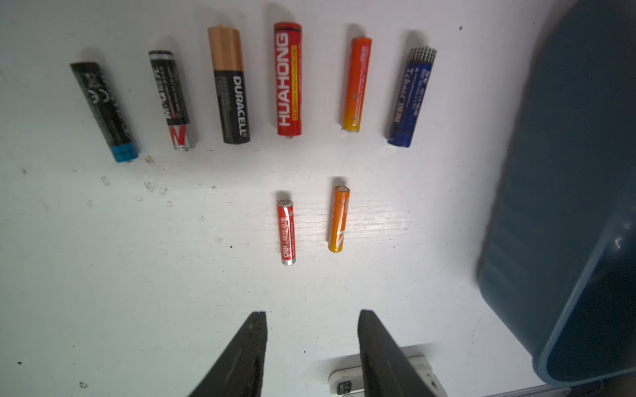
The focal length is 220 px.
According to the wrist camera, the small red battery at (287, 231) sits relative to the claw's center line at 0.5 centimetres up.
